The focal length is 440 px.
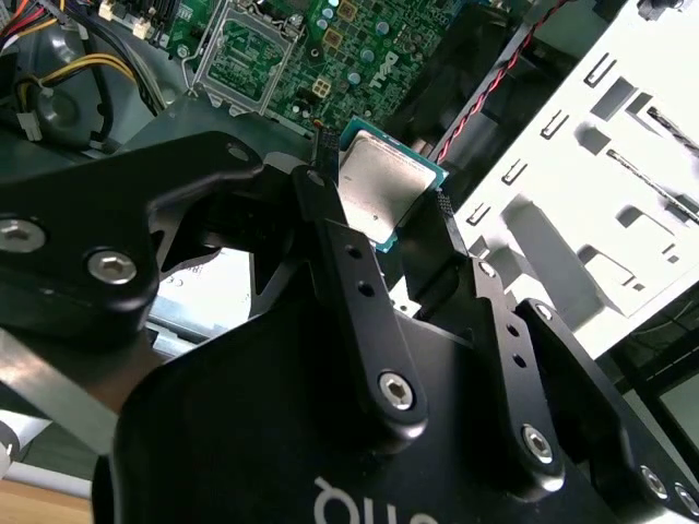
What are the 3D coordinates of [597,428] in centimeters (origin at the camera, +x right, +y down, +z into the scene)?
(5.9, 3.9, 10.0)

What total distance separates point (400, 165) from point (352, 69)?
0.179 meters

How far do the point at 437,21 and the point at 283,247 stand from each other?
0.238 m

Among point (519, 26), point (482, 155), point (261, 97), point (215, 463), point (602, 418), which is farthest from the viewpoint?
point (261, 97)

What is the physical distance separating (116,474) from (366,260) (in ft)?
0.192

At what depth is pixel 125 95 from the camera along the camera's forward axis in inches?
12.32

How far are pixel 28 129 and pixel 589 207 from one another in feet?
1.466

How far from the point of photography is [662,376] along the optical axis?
4.643 ft

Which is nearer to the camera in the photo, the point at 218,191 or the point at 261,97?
the point at 218,191

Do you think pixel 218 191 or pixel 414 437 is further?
pixel 218 191

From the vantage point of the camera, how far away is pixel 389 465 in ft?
0.213

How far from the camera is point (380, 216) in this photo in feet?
0.521

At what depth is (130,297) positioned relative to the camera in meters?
0.064

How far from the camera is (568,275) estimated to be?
295 millimetres

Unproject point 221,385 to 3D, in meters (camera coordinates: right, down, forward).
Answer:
(-0.018, 0.018, 0.063)

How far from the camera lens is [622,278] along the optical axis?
406 mm

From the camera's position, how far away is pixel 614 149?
1.073ft

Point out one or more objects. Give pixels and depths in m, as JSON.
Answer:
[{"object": "cpu", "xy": [382, 191], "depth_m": 0.153}]
